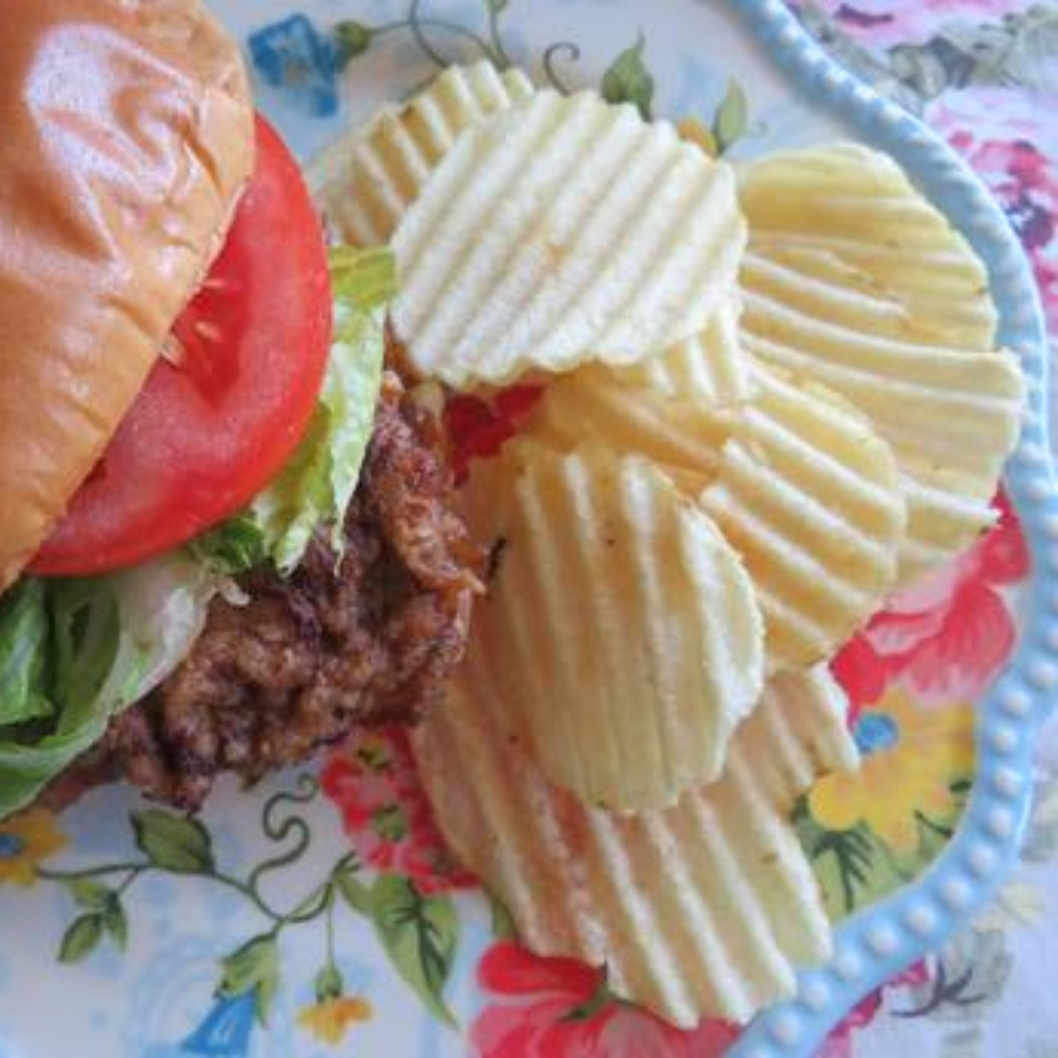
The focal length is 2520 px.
Q: Calculate the distance from the golden potato chip located at <648, 869> to the potato chip pile located at <673, 498>. I need it in cm. Round it.
A: about 6 centimeters
Q: Is distance camera to the surface at <219, 835> smaller than 20 centimeters? Return a boolean.
A: false
Q: How far away does the tomato slice located at <216, 387> sit from the point where this was shot (cm)? Round it.
A: about 36 centimeters
Q: Work out how far the golden potato chip located at <648, 869> is from the camera's viewpoint. I need it in cm. Round it.
A: about 40 centimeters
Q: Report the depth value at the potato chip pile. I need it in cm. Round it.
A: about 39 centimeters
Q: How far apart, point to point, are the tomato slice located at <216, 387> and the surface at <219, 835> (cm)? Round it.
A: about 9 centimeters
Q: Please tell me the depth of the green lettuce located at <90, 624> as seen from the camera. I need it in cm. Round it.
A: about 37 centimeters
